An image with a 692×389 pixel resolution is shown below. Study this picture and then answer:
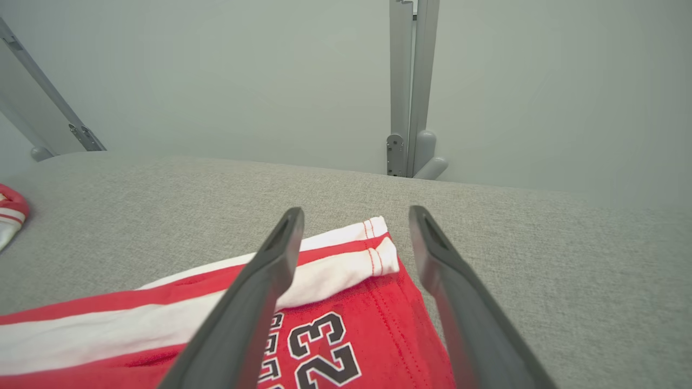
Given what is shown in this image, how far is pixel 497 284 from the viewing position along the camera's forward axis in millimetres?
156

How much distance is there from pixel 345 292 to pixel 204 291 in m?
0.091

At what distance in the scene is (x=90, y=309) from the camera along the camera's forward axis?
0.164 m

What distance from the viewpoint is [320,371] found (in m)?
0.134

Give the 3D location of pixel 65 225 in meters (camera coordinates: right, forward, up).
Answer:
(-0.270, 0.245, -0.032)

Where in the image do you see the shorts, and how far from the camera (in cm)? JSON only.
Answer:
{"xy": [379, 314], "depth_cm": 15.4}

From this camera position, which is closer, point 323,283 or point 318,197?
point 323,283

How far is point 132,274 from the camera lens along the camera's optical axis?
0.193 metres

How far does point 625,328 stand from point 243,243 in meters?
0.239

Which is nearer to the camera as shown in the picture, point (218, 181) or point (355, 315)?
point (355, 315)

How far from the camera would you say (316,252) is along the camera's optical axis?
0.608 feet

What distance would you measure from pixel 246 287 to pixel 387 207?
0.164 m

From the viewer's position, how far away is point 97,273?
19.7 centimetres

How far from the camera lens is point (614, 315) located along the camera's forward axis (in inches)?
5.34

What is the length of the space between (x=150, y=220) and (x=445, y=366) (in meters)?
0.256

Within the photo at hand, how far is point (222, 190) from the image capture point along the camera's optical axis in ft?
0.837

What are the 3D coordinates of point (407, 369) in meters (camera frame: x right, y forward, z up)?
(0.032, 0.129, -0.088)

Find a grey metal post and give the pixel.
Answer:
(401,101)

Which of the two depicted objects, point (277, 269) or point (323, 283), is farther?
point (323, 283)
